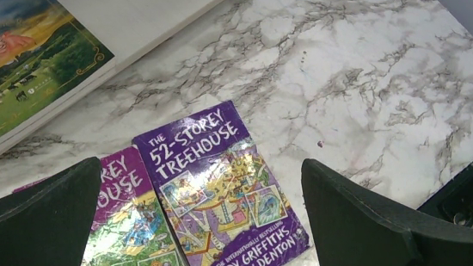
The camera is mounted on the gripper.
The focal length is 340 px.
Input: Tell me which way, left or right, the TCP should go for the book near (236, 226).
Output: Right.
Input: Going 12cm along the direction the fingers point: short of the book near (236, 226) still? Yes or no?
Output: No.
